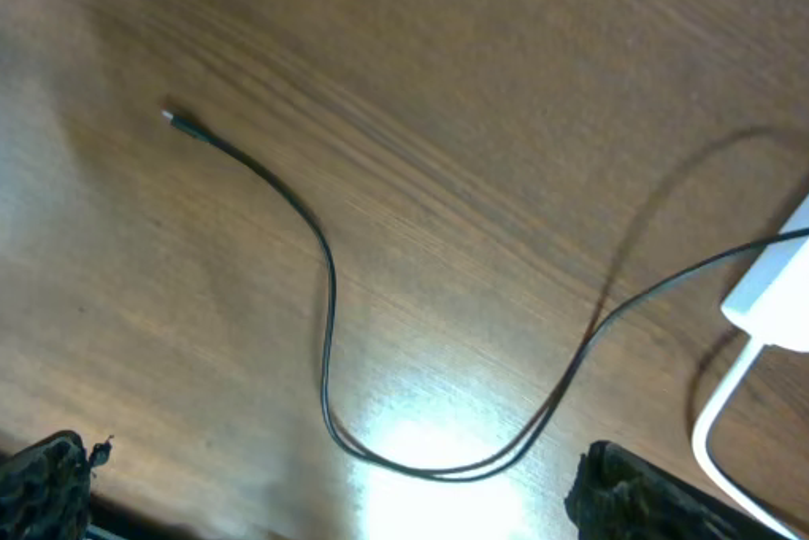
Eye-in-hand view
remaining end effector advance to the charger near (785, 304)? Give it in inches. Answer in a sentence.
Moving straight along its axis, the tool tip reaches the level of the charger near (785, 304) after 9.1 inches.
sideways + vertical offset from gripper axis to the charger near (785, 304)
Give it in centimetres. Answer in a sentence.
Aligning the claw with the charger near (785, 304) in gripper coordinates takes 29.7 centimetres to the right and 8.9 centimetres down.
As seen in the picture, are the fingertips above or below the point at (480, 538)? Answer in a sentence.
In the picture, the fingertips are above the point at (480, 538).
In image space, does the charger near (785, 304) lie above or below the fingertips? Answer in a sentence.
The charger near (785, 304) appears above the fingertips in the image.
